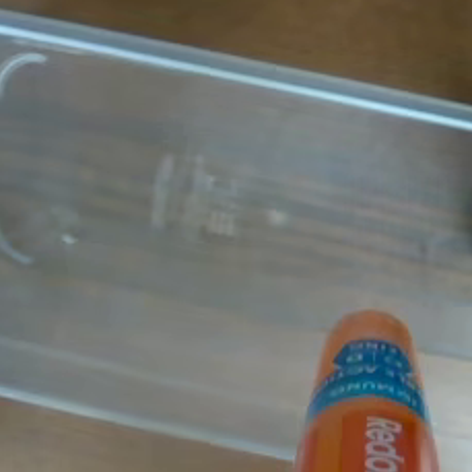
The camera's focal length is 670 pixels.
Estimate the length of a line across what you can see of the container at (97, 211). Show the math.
Actual size ~ 13.8 cm
Opposite edges: (193, 437), (272, 66)
Apparent size = sqrt((272 - 193)**2 + (437 - 66)**2) = 379 px
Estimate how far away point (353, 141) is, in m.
0.308
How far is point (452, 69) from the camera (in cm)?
29.6
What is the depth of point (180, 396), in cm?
35.3
